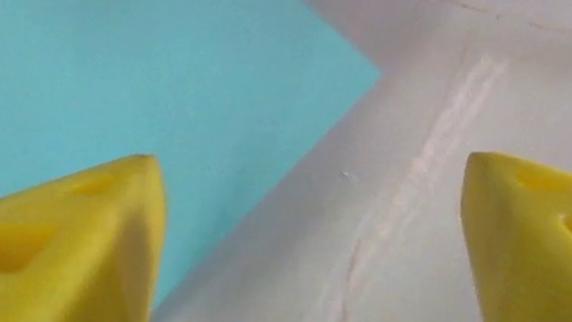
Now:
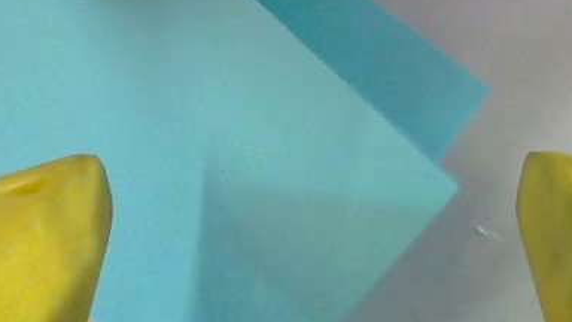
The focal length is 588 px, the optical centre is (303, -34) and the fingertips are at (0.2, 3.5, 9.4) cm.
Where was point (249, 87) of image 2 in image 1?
[193, 33]
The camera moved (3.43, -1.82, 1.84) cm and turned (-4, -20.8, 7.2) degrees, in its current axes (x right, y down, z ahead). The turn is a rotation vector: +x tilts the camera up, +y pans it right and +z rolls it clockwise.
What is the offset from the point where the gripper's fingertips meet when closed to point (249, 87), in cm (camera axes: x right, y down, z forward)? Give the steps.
Match in image 1: (193, 33)
Lens distortion: small
Without the rotation = (193, 33) rotated by (4, 20.8, -7.2) degrees = (415, -9)
Parallax in x = 415 - 249 = 166 px
Pixels from centre = 415 - 303 = 112 px
Depth = (focal length * move right - pixels from centre * move ahead) / parallax = (588 * 3.43 - 112 * 1.84) / 166 = (2016.84 - 206.08) / 166 = 1810.76 / 166 = 10.9 cm
Right of the camera = (x - centre x) * depth / focal length = (249 - 303) * 10.9 / 588 = -1.0 cm
Down from the camera = (y - centre y) * depth / focal length = (87 - (-34)) * 10.9 / 588 = 2.2 cm
Offset = (right, down, depth) - fingertips = (-1.0, 2.2, 10.9) - (0.2, 3.5, 9.4) = (-1.2, -1.3, 1.5) cm
If I closed now, would that point be between the fingertips? no
